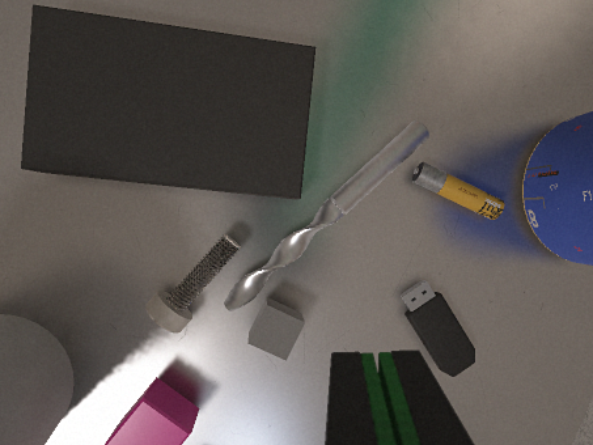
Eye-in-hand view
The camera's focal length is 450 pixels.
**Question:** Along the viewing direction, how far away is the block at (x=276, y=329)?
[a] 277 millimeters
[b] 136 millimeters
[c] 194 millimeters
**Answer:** [c] 194 millimeters

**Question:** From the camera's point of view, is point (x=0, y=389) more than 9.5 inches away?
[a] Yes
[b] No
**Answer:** [b] No

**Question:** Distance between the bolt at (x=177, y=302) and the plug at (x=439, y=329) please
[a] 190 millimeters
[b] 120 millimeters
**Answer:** [b] 120 millimeters

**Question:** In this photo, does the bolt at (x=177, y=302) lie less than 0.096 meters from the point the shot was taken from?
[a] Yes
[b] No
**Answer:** [b] No

